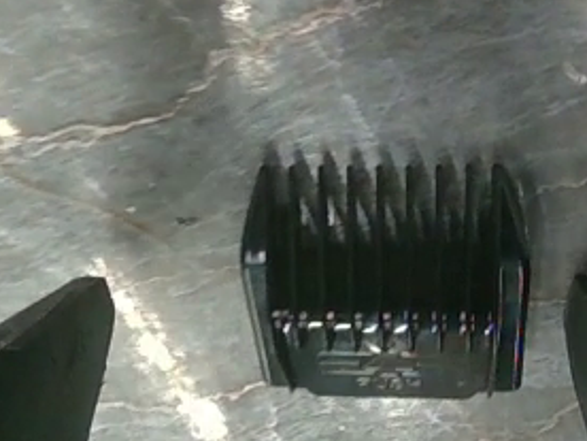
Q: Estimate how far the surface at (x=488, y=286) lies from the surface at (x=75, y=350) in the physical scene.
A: 6.6 cm
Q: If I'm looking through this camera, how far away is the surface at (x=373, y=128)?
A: 13.2 cm
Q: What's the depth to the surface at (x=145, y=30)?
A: 12.6 cm
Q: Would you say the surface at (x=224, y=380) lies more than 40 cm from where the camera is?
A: no
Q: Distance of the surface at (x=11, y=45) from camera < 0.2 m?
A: yes
